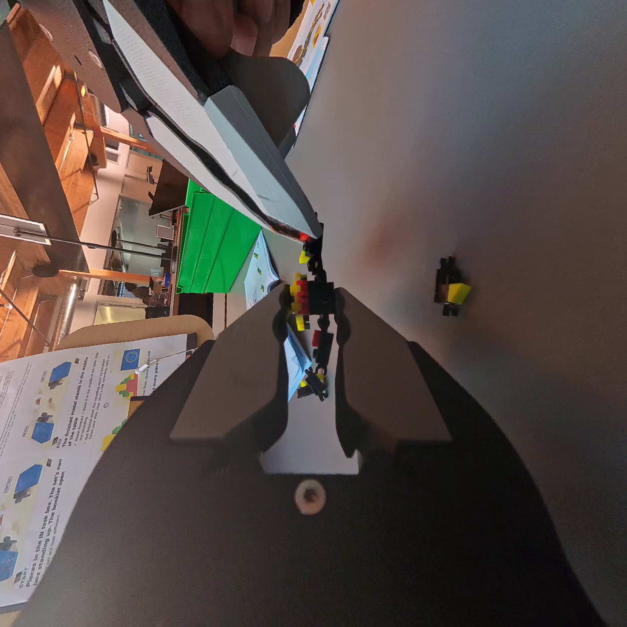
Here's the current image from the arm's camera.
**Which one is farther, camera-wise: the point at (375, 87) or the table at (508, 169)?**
The point at (375, 87).

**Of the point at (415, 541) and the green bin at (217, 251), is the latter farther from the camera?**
Yep.

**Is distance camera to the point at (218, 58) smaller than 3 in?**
Nope.

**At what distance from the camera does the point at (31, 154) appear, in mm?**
3696 mm.

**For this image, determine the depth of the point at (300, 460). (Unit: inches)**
9.2 in.

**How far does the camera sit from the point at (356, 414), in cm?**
6.9 cm.

